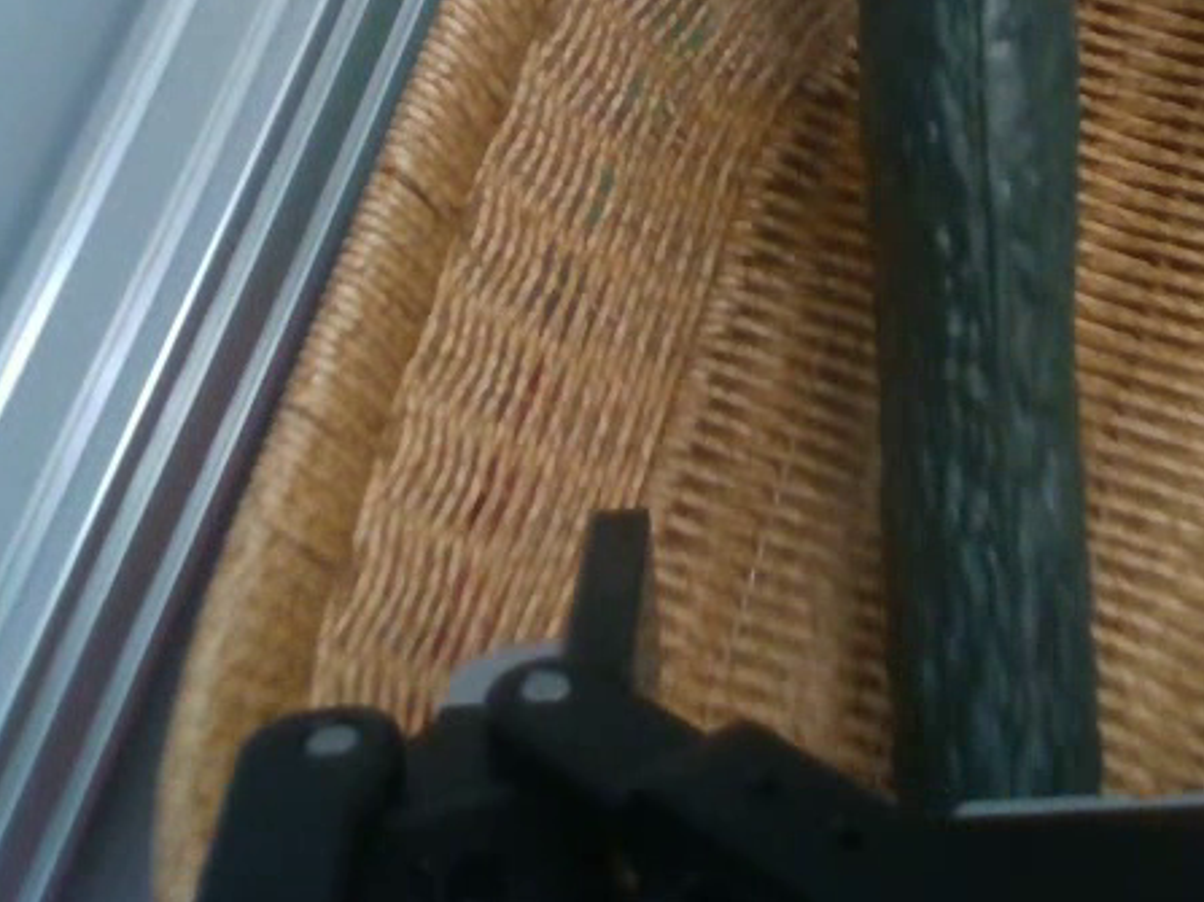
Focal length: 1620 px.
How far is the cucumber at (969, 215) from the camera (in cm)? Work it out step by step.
Actual size ≈ 3.2 cm
Opposite edges: (876, 217), (1075, 213)
Size in the image = sqrt((1075 - 876)^2 + (217 - 213)^2) = 199 px
Distance = focal length * actual size / size in the image = 1620 * 3.2 / 199 = 26.1 cm
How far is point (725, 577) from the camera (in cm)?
32.2
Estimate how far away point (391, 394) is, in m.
0.297
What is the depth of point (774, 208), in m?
0.346
